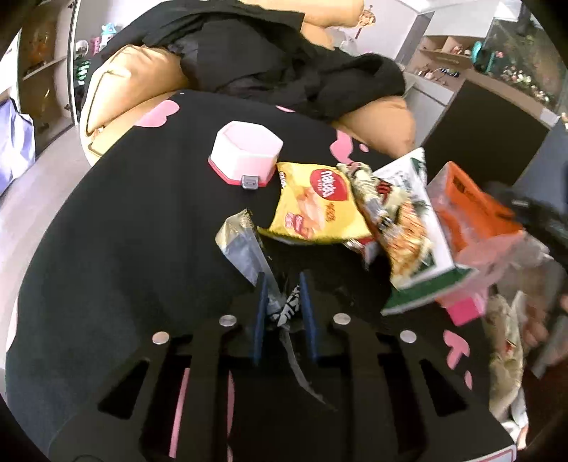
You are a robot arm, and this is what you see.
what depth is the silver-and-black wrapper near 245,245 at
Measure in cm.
11.7 centimeters

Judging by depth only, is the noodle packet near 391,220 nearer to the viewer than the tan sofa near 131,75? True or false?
true

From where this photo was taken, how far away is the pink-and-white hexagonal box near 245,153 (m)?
0.172 meters

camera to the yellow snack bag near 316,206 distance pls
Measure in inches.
6.6 inches

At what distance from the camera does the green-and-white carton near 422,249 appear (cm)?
13.6 centimeters

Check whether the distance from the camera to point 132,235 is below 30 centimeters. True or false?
true

